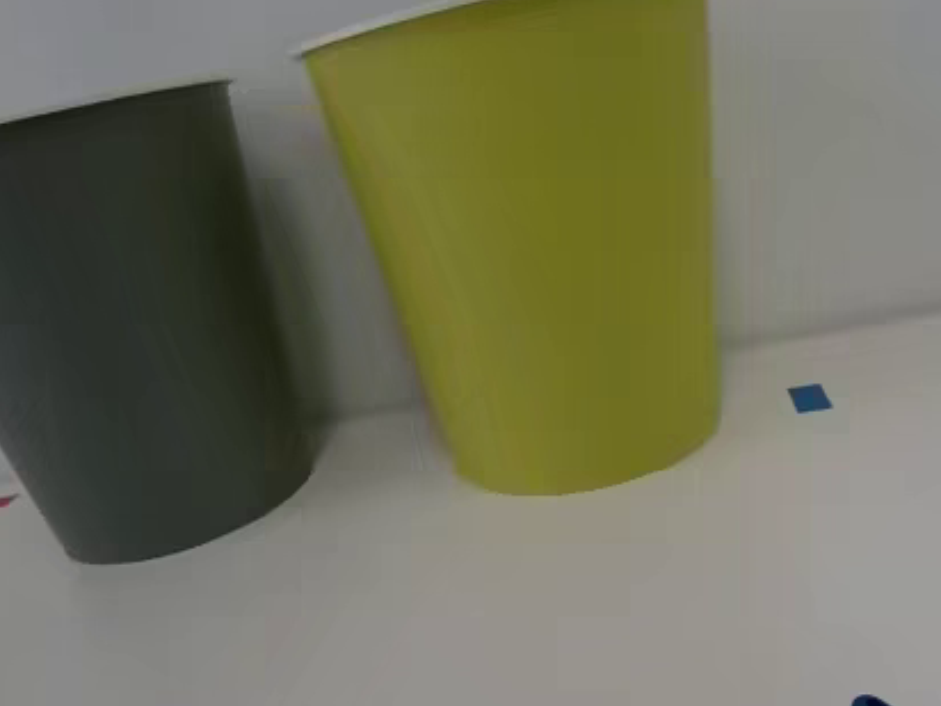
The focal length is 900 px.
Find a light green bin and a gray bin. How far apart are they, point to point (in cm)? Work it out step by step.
Light green bin: at (544, 234), depth ≈ 40.0 cm
Gray bin: at (122, 334), depth ≈ 44.7 cm
Difference across the image ≈ 21.3 cm
Depth difference = 44.7 - 40.0 = 4.7 cm
Total distance = √(difference across the image² + depth difference²) = √(21.3² + 4.7²) = 21.8 cm
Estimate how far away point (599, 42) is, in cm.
36.4
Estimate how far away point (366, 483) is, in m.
0.536
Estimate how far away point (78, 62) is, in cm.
54.7
